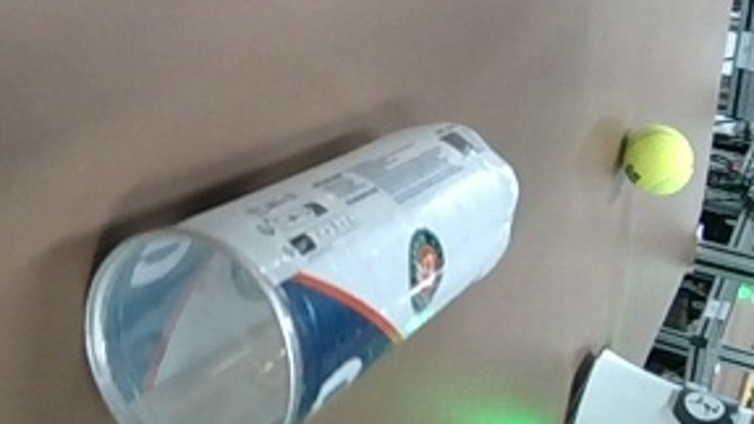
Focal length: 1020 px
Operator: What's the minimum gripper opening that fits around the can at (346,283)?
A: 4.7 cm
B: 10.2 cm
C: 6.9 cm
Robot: C
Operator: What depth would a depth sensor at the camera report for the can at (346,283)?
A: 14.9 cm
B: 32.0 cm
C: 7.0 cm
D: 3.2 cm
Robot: B
